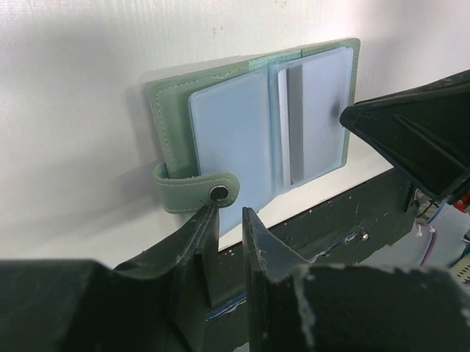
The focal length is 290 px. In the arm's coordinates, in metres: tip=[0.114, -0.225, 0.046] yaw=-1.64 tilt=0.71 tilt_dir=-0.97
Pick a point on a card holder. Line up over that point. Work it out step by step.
Card holder: pixel (250, 130)
Where the gripper would land: (229, 210)
Offset right in the image ≈ 0.029 m
Offset up in the image ≈ 0.032 m
Image right, in the arm's axes = (cos(yaw), sin(yaw)) = (cos(-1.64), sin(-1.64)) = (-0.069, -0.998)
Image up, in the arm's axes = (-sin(yaw), cos(yaw)) = (0.998, -0.069)
Move = offset right × image right + offset up × image up = 0.029 × (-0.069, -0.998) + 0.032 × (0.998, -0.069) = (0.030, -0.031) m
Target = tip + move = (0.114, -0.225) + (0.030, -0.031) = (0.144, -0.256) m
Distance to move = √(0.030² + (-0.031)²) = 0.043 m
Already lined up (within 0.02 m)? 0.043 ≥ 0.02, so no
